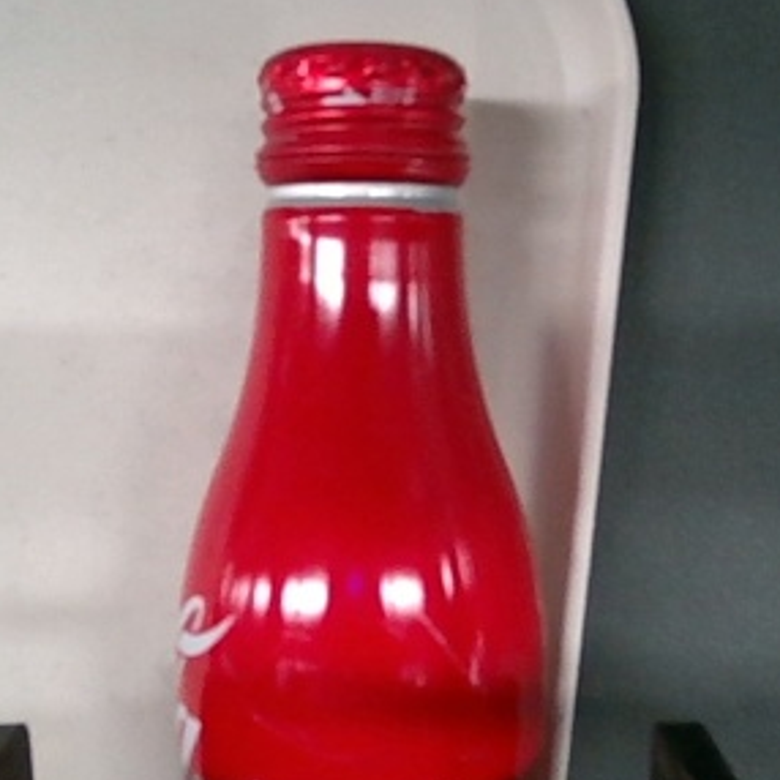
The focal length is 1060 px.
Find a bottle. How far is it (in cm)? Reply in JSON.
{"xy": [364, 680], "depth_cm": 13.1}
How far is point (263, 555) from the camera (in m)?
0.14
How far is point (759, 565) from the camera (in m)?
0.18
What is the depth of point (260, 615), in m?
0.13
